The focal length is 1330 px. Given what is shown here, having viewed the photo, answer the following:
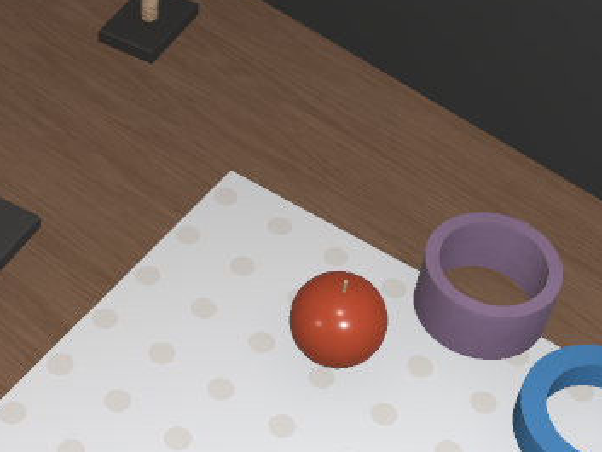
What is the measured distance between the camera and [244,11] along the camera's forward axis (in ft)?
3.820

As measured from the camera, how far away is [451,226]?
3.116ft

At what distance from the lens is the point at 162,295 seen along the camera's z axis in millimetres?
942

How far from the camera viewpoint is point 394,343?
935 millimetres

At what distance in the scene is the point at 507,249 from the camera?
3.186 ft

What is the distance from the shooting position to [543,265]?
37.18 inches

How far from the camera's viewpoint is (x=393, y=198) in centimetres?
103.0
